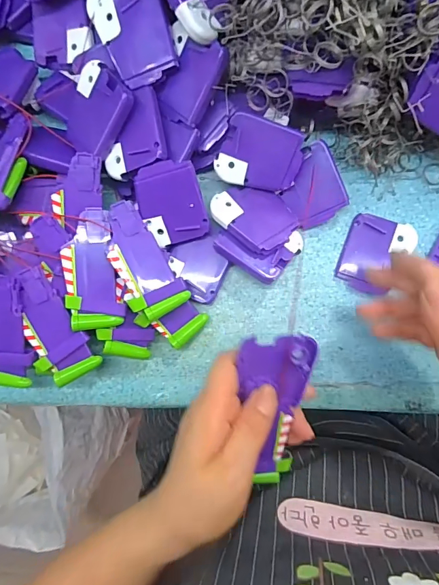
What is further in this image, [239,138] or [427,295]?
[239,138]

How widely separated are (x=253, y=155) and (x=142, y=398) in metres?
0.22

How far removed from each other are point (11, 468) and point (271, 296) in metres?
0.68

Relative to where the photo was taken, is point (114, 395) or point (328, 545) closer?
point (328, 545)

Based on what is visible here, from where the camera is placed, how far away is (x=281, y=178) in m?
0.30

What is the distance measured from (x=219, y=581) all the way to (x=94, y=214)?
0.865 ft

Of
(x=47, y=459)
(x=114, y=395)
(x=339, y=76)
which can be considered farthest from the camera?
(x=47, y=459)

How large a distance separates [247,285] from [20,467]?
662mm

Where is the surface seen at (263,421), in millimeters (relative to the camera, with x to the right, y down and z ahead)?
(27, 81, 243)

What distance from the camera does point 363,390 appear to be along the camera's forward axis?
320mm

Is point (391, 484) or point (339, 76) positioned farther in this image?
point (391, 484)

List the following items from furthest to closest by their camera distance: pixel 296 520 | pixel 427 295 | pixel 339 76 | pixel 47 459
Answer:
1. pixel 47 459
2. pixel 296 520
3. pixel 339 76
4. pixel 427 295

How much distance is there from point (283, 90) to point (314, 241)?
0.12 metres

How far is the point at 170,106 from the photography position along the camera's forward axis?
0.29 m

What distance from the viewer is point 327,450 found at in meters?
0.34

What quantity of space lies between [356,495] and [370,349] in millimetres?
115

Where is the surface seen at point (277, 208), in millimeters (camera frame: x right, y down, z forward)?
(47, -67, 311)

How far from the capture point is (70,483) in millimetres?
673

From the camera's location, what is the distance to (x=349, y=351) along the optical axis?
32.1 centimetres

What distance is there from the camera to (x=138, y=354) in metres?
0.32

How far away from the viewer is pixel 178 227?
304 millimetres

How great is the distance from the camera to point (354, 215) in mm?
323

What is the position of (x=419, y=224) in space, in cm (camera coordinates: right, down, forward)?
(16.5, -5.6, 32.1)
